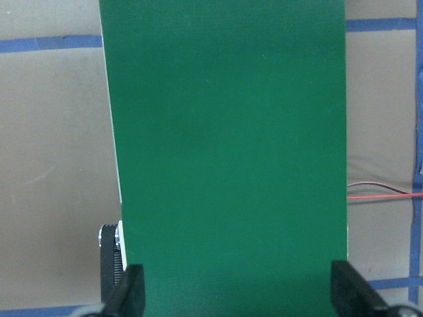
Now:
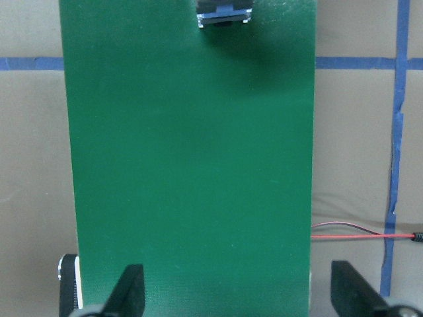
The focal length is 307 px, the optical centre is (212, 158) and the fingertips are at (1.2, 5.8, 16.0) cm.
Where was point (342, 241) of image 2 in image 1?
[372, 202]
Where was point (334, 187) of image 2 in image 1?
[360, 151]
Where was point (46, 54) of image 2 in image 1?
[74, 32]
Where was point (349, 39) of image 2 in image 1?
[371, 2]
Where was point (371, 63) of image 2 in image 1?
[392, 23]
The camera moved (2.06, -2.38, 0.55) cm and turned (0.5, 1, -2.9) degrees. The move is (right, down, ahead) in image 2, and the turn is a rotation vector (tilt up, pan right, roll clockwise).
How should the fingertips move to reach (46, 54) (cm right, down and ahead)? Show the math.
In image 1: (74, 32)
Lens distortion: small
Without the rotation = (74, 32) rotated by (-0.5, -1, 2.9) degrees = (75, 27)
Parallax in x = 75 - 46 = 29 px
Pixels from centre = 75 - 212 = -137 px
Depth = (focal length * move right - pixels from centre * move ahead) / parallax = (307 * 2.06 - (-137) * 0.55) / 29 = (632.42 - (-75.35)) / 29 = 707.77 / 29 = 24.4 cm
Right of the camera = (x - centre x) * depth / focal length = (46 - 212) * 24.4 / 307 = -13.2 cm
Down from the camera = (y - centre y) * depth / focal length = (54 - 158) * 24.4 / 307 = -8.3 cm
From the fingertips = (right, down, depth) - fingertips = (-13.2, -8.3, 24.4) - (1.2, 5.8, 16.0) = (-14.4, -14.1, 8.4) cm
Would closing now pinch that exact spot? no
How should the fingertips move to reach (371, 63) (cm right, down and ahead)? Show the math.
In image 1: (392, 23)
Lens distortion: small
Without the rotation = (392, 23) rotated by (-0.5, -1, 2.9) degrees = (391, 37)
Parallax in y = 37 - 63 = -26 px
Pixels from centre = 37 - 158 = -121 px
Depth = (focal length * move down - pixels from centre * move ahead) / parallax = (307 * (-2.38) - (-121) * 0.55) / (-26) = (-730.66 - (-66.55)) / (-26) = -664.11 / (-26) = 25.5 cm
Right of the camera = (x - centre x) * depth / focal length = (371 - 212) * 25.5 / 307 = 13.2 cm
Down from the camera = (y - centre y) * depth / focal length = (63 - 158) * 25.5 / 307 = -7.9 cm
From the fingertips = (right, down, depth) - fingertips = (13.2, -7.9, 25.5) - (1.2, 5.8, 16.0) = (12.0, -13.7, 9.5) cm
Would closing now pinch that exact spot? no
